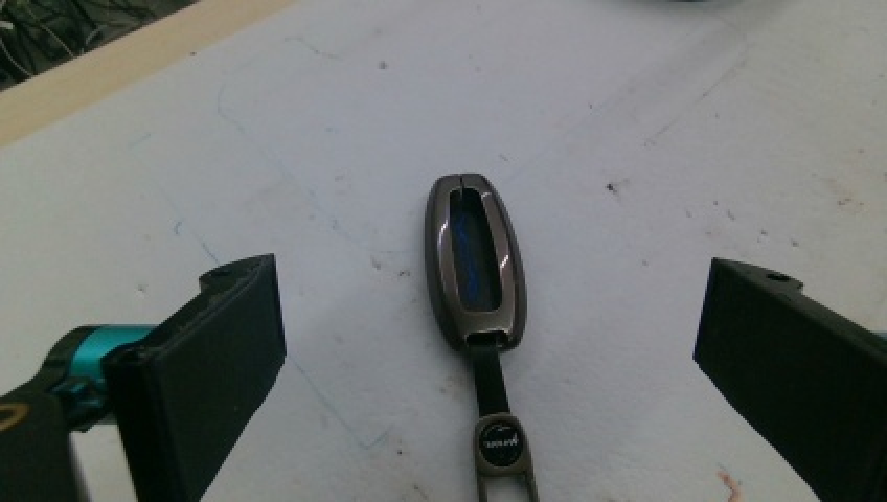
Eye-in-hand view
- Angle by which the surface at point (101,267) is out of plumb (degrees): 90°
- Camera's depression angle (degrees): 61°
